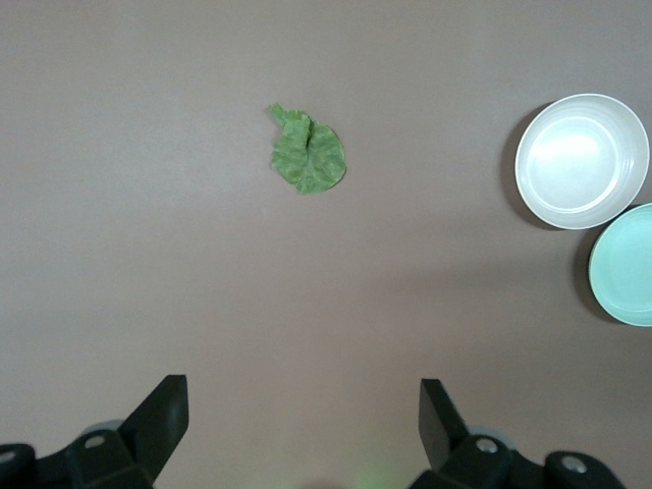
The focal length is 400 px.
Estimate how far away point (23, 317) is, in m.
0.661
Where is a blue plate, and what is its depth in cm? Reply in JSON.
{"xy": [621, 257], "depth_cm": 61.6}
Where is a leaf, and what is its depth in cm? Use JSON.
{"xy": [309, 152], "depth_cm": 61.1}
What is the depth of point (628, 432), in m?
0.679
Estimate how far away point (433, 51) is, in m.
0.585
